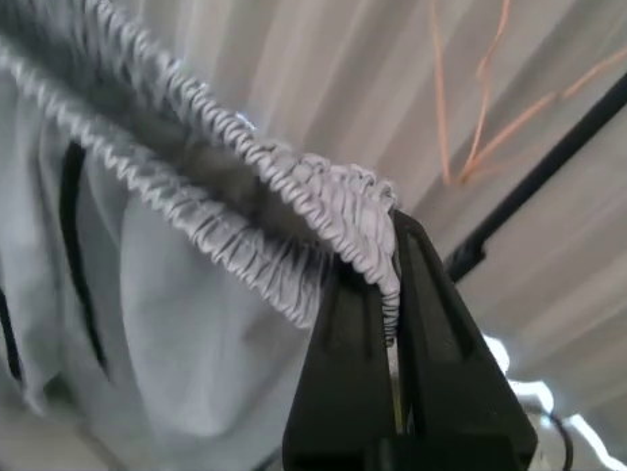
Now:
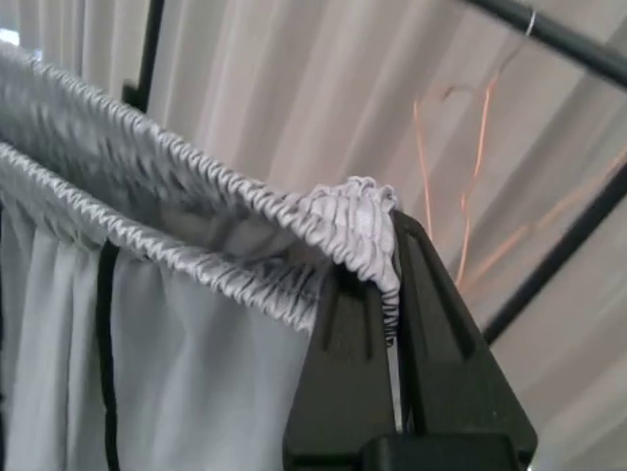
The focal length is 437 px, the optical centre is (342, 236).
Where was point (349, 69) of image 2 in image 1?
out of view
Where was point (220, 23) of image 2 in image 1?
out of view
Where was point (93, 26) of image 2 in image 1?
out of view
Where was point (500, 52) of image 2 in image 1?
out of view
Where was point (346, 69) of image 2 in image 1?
out of view
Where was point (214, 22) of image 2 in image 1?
out of view
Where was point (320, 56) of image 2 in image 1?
out of view
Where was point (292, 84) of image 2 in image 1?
out of view
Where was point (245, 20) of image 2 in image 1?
out of view
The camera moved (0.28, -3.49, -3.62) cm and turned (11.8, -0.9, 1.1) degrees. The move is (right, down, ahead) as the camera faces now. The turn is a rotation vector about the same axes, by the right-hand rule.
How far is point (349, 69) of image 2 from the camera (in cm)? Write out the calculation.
Match in image 1: out of view, so can't triangulate
Depth ≈ 127.9 cm
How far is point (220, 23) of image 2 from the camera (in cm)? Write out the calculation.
Match in image 1: out of view, so can't triangulate
Depth ≈ 149.8 cm
